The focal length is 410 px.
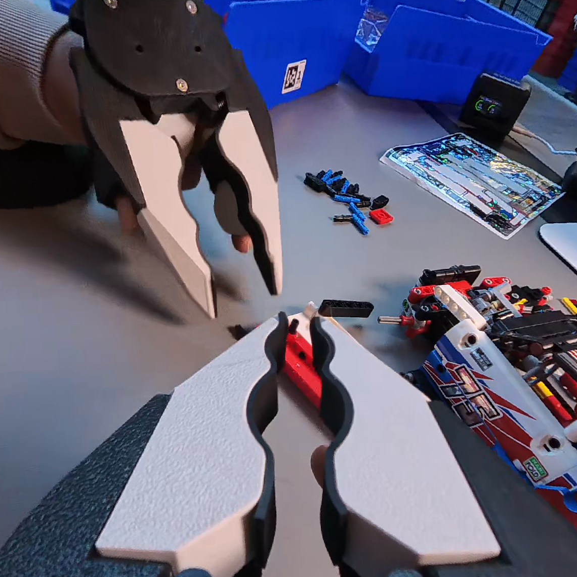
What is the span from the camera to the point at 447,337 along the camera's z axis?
224 mm

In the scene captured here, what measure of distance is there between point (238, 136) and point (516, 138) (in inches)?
21.66

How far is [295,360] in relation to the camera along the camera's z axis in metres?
0.221

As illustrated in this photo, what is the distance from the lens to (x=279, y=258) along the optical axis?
24.5 centimetres

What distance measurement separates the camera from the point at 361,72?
2.036 feet

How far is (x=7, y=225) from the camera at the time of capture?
10.98 inches

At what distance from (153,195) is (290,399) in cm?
12.5

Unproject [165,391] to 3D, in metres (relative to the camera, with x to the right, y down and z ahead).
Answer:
(-0.063, 0.055, 0.207)

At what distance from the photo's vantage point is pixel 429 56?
60.8 cm

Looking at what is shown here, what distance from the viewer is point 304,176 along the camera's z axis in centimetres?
40.0

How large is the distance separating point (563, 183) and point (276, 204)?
446 mm

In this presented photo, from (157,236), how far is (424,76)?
1.821 feet

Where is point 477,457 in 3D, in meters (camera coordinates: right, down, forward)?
(0.037, 0.033, 0.074)

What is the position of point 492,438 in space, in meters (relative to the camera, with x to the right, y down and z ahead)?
(0.105, 0.077, 0.194)

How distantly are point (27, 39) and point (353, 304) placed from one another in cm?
22.7

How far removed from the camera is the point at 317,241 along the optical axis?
337mm

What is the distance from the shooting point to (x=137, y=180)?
21.0 centimetres
